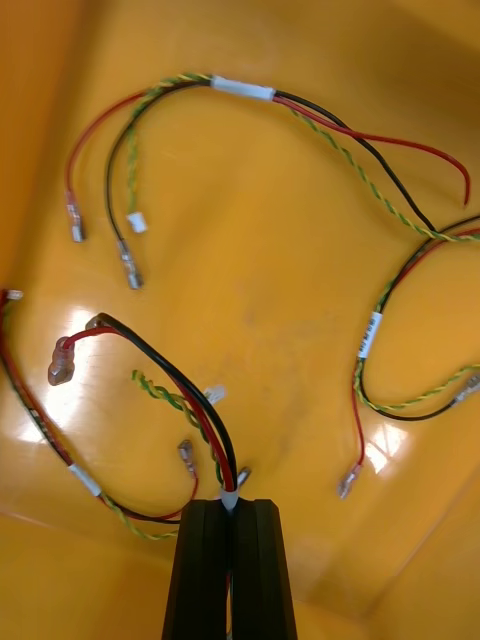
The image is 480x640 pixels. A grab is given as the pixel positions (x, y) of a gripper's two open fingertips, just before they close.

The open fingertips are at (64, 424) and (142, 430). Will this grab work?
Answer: No

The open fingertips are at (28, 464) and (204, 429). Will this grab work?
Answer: No

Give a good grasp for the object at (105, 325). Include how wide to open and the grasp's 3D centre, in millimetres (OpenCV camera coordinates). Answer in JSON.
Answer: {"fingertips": [[32, 383], [248, 344]], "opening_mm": 77, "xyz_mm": [-32, 15, 136]}

